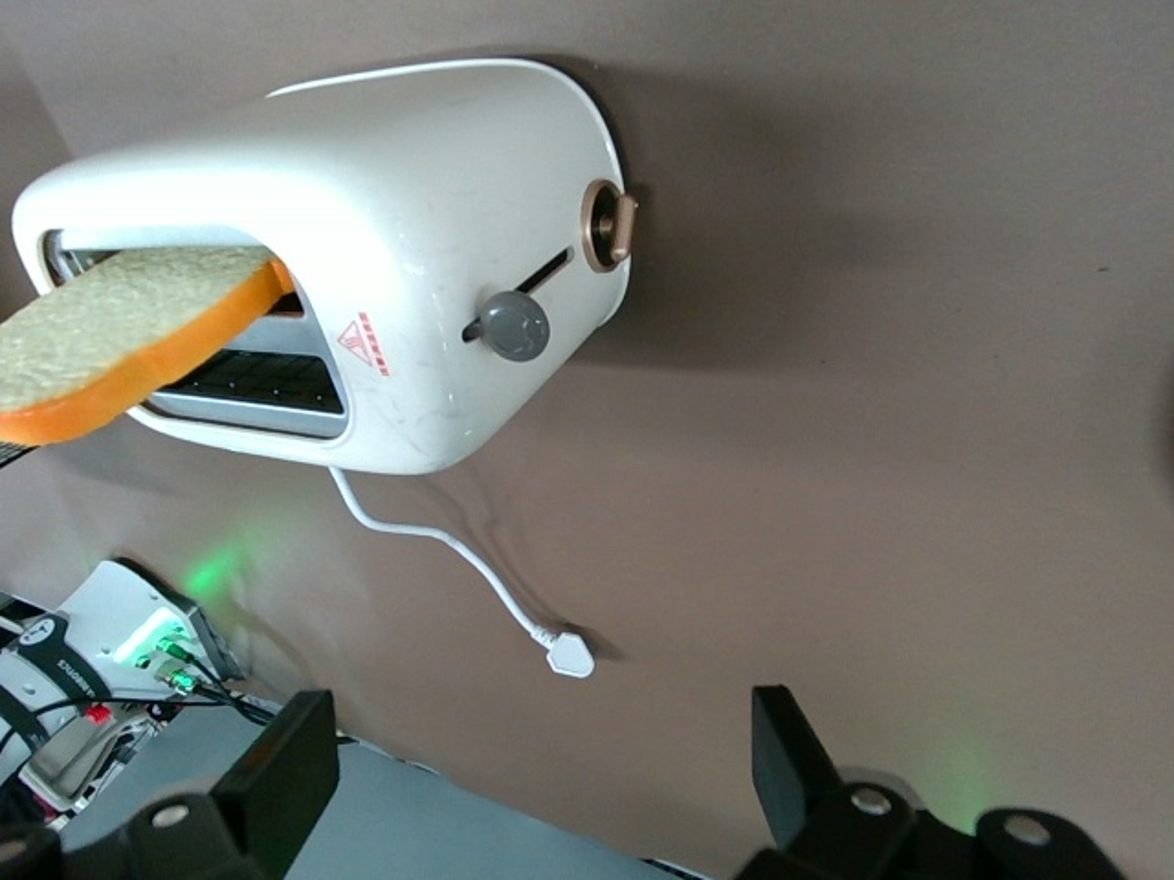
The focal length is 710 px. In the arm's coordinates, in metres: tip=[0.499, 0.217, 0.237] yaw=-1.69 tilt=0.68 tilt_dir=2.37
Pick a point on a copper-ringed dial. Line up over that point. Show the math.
Copper-ringed dial: at (606, 228)
Where the gripper would land: (799, 269)
Error right in the image ~ -0.077 m
Error up in the image ~ 0.024 m
Image right, in the arm's axes = (cos(yaw), sin(yaw)) = (cos(-1.69), sin(-1.69)) = (-0.119, -0.993)
Image up, in the arm's axes = (-sin(yaw), cos(yaw)) = (0.993, -0.119)
Move = error right * image right + error up * image up = -0.077 * (-0.119, -0.993) + 0.024 * (0.993, -0.119) = (0.033, 0.074) m
Target = tip + move = (0.499, 0.217) + (0.033, 0.074) = (0.532, 0.291) m
Length of the move = sqrt(0.033**2 + 0.074**2) = 0.081 m
Already lined up (within 0.02 m)? 0.081 >= 0.02, so no
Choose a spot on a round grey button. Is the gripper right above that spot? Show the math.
Round grey button: at (514, 325)
Where the gripper would land: (799, 269)
Error right in the image ~ -0.063 m
Error up in the image ~ 0.029 m, after correcting for the viewing angle (in raw pixels, the point is below the landing spot)
Image right, in the arm's axes = (cos(yaw), sin(yaw)) = (cos(-1.69), sin(-1.69)) = (-0.119, -0.993)
Image up, in the arm's axes = (-sin(yaw), cos(yaw)) = (0.993, -0.119)
Move = error right * image right + error up * image up = -0.063 * (-0.119, -0.993) + 0.029 * (0.993, -0.119) = (0.036, 0.059) m
Target = tip + move = (0.499, 0.217) + (0.036, 0.059) = (0.535, 0.276) m
Length of the move = sqrt(0.036**2 + 0.059**2) = 0.069 m
Lined up (within 0.02 m)? 0.069 >= 0.02, so no
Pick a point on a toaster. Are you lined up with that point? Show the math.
Toaster: at (367, 277)
Where the gripper would land: (799, 269)
Error right in the image ~ -0.105 m
Error up in the image ~ 0.044 m
Image right, in the arm's axes = (cos(yaw), sin(yaw)) = (cos(-1.69), sin(-1.69)) = (-0.119, -0.993)
Image up, in the arm's axes = (-sin(yaw), cos(yaw)) = (0.993, -0.119)
Move = error right * image right + error up * image up = -0.105 * (-0.119, -0.993) + 0.044 * (0.993, -0.119) = (0.056, 0.099) m
Target = tip + move = (0.499, 0.217) + (0.056, 0.099) = (0.555, 0.316) m
Length of the move = sqrt(0.056**2 + 0.099**2) = 0.114 m
Lined up (within 0.02 m)? 0.114 >= 0.02, so no
